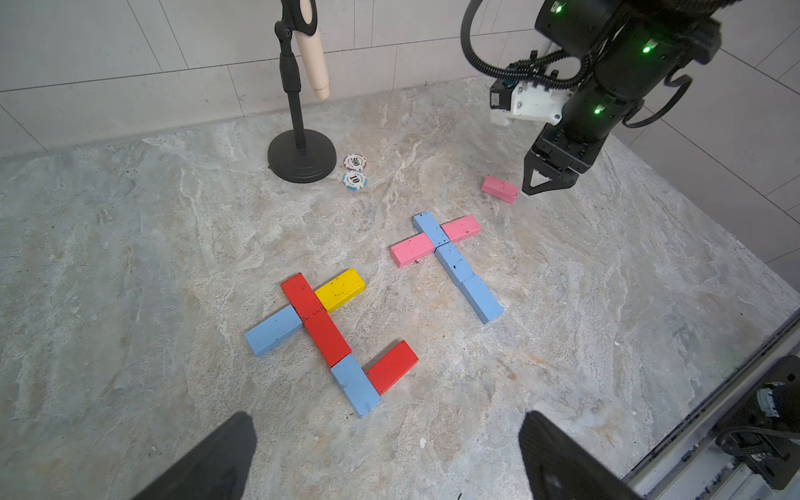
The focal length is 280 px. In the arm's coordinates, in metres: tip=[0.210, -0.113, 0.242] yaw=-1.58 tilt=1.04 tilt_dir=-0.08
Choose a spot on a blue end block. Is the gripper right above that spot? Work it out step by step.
Blue end block: pixel (354, 382)
Going straight down, the gripper lands at: (361, 440)
Offset right in the image ≈ -0.011 m
Offset up in the image ≈ 0.052 m
Image right, in the arm's axes = (cos(yaw), sin(yaw)) = (cos(-1.58), sin(-1.58)) = (-0.009, -1.000)
Image up, in the arm's axes = (-sin(yaw), cos(yaw)) = (1.000, -0.009)
Move = offset right × image right + offset up × image up = -0.011 × (-0.009, -1.000) + 0.052 × (1.000, -0.009) = (0.052, 0.011) m
Target = tip + move = (0.210, -0.113) + (0.052, 0.011) = (0.262, -0.102) m
Length of the move = √(0.052² + 0.011²) = 0.053 m
Lined up (within 0.02 m)? 0.053 ≥ 0.02, so no
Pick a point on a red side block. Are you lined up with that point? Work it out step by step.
Red side block: pixel (396, 363)
Going straight down, the gripper lands at: (361, 440)
Offset right in the image ≈ 0.036 m
Offset up in the image ≈ 0.073 m
Image right, in the arm's axes = (cos(yaw), sin(yaw)) = (cos(-1.58), sin(-1.58)) = (-0.009, -1.000)
Image up, in the arm's axes = (-sin(yaw), cos(yaw)) = (1.000, -0.009)
Move = offset right × image right + offset up × image up = 0.036 × (-0.009, -1.000) + 0.073 × (1.000, -0.009) = (0.073, -0.037) m
Target = tip + move = (0.210, -0.113) + (0.073, -0.037) = (0.283, -0.150) m
Length of the move = √(0.073² + (-0.037)²) = 0.082 m
Lined up (within 0.02 m)? 0.082 ≥ 0.02, so no
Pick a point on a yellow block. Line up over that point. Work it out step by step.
Yellow block: pixel (346, 285)
Going straight down, the gripper lands at: (361, 440)
Offset right in the image ≈ -0.030 m
Offset up in the image ≈ 0.164 m
Image right, in the arm's axes = (cos(yaw), sin(yaw)) = (cos(-1.58), sin(-1.58)) = (-0.009, -1.000)
Image up, in the arm's axes = (-sin(yaw), cos(yaw)) = (1.000, -0.009)
Move = offset right × image right + offset up × image up = -0.030 × (-0.009, -1.000) + 0.164 × (1.000, -0.009) = (0.164, 0.029) m
Target = tip + move = (0.210, -0.113) + (0.164, 0.029) = (0.374, -0.084) m
Length of the move = √(0.164² + 0.029²) = 0.167 m
Lined up before the move (within 0.02 m)? 0.167 ≥ 0.02, so no
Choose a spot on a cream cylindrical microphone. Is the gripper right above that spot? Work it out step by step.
Cream cylindrical microphone: pixel (309, 44)
Going straight down, the gripper lands at: (361, 440)
Offset right in the image ≈ -0.097 m
Offset up in the image ≈ 0.418 m
Image right, in the arm's axes = (cos(yaw), sin(yaw)) = (cos(-1.58), sin(-1.58)) = (-0.009, -1.000)
Image up, in the arm's axes = (-sin(yaw), cos(yaw)) = (1.000, -0.009)
Move = offset right × image right + offset up × image up = -0.097 × (-0.009, -1.000) + 0.418 × (1.000, -0.009) = (0.419, 0.093) m
Target = tip + move = (0.210, -0.113) + (0.419, 0.093) = (0.629, -0.020) m
Length of the move = √(0.419² + 0.093²) = 0.429 m
Lined up (within 0.02 m)? 0.429 ≥ 0.02, so no
